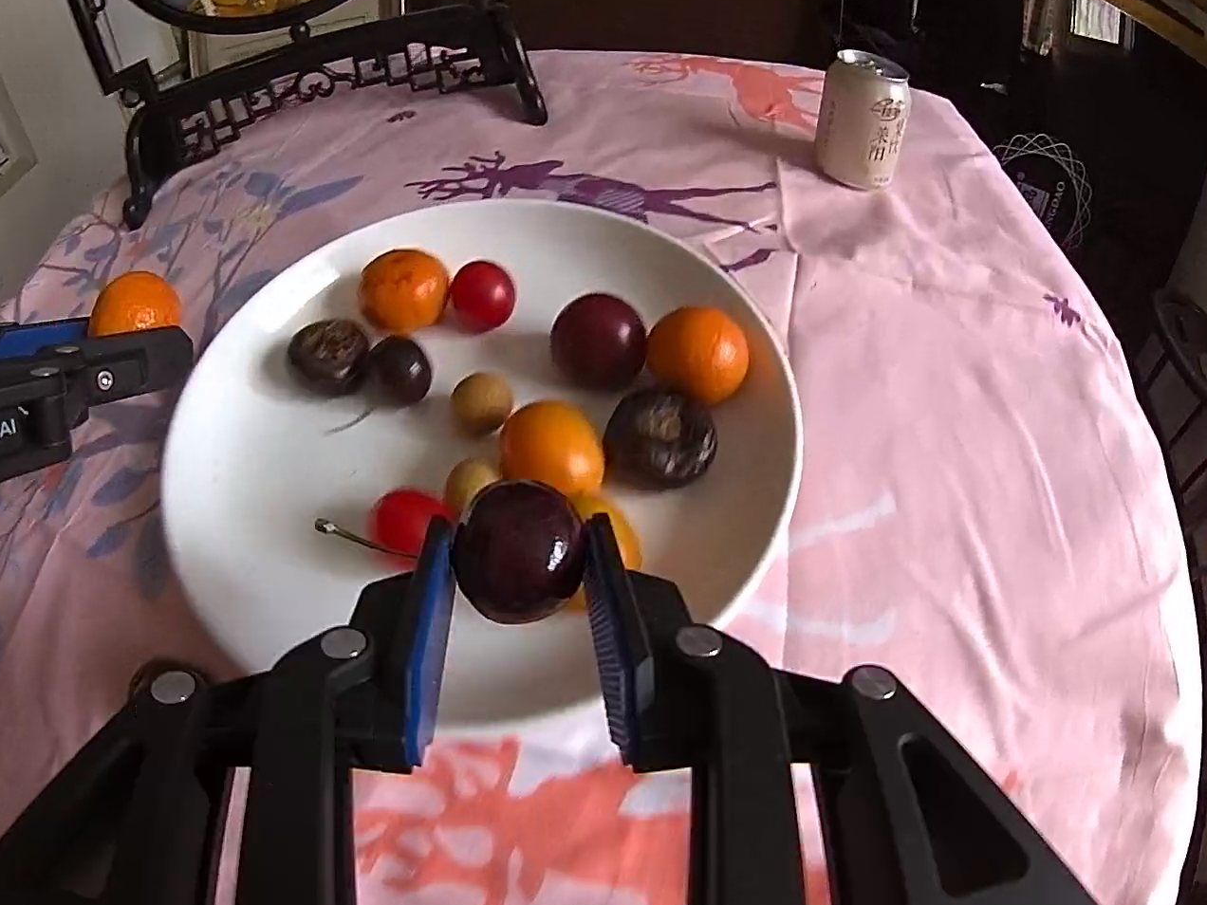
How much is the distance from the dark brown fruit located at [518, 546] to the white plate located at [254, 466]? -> 0.169m
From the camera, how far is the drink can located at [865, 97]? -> 0.301m
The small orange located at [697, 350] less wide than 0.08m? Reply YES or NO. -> YES
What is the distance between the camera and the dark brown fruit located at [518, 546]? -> 0.114m
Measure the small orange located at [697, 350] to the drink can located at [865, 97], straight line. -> 0.253m
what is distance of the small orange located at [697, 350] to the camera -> 0.213m
